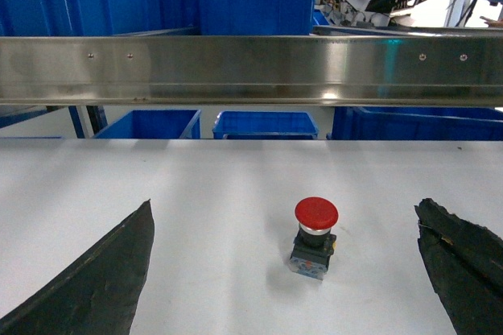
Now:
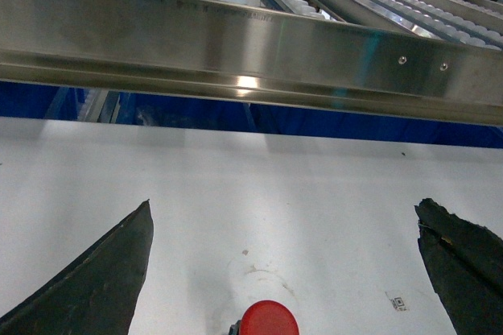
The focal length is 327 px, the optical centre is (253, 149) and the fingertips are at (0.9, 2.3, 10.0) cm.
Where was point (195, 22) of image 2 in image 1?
[268, 52]
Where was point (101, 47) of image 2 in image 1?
[205, 76]
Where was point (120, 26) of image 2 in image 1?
[216, 60]
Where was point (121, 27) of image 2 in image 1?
[216, 61]
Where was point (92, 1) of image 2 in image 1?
[201, 48]
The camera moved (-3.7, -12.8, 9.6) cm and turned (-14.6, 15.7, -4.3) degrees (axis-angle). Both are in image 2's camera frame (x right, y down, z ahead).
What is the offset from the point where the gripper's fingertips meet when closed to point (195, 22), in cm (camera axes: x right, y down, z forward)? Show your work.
Match in image 1: (268, 52)
Lens distortion: small
Without the rotation = (268, 52) rotated by (14.6, -15.7, 4.3) degrees = (185, -55)
Disparity in y = -55 - 22 = -77 px
Pixels from centre = -55 - 149 = -204 px
Depth = (focal length * move down - pixels from centre * move ahead) / disparity = (327 * (-12.8) - (-204) * 9.6) / (-77) = (-4185.6 - (-1958.4)) / (-77) = -2227.2 / (-77) = 28.9 cm
Right of the camera = (x - centre x) * depth / focal length = (195 - 253) * 28.9 / 327 = -5.1 cm
Down from the camera = (y - centre y) * depth / focal length = (22 - 149) * 28.9 / 327 = -11.2 cm
From the fingertips = (right, down, depth) - fingertips = (-5.1, -11.2, 28.9) - (0.9, 2.3, 10.0) = (-6.0, -13.5, 18.9) cm
Between the fingers? no
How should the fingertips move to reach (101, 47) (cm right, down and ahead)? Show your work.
Match in image 1: (205, 76)
Lens distortion: small
Without the rotation = (205, 76) rotated by (14.6, -15.7, 4.3) degrees = (107, -39)
Disparity in y = -39 - 47 = -86 px
Pixels from centre = -39 - 149 = -188 px
Depth = (focal length * move down - pixels from centre * move ahead) / disparity = (327 * (-12.8) - (-188) * 9.6) / (-86) = (-4185.6 - (-1804.8)) / (-86) = -2380.8 / (-86) = 27.7 cm
Right of the camera = (x - centre x) * depth / focal length = (101 - 253) * 27.7 / 327 = -12.9 cm
Down from the camera = (y - centre y) * depth / focal length = (47 - 149) * 27.7 / 327 = -8.6 cm
From the fingertips = (right, down, depth) - fingertips = (-12.9, -8.6, 27.7) - (0.9, 2.3, 10.0) = (-13.8, -10.9, 17.7) cm
Between the fingers? no
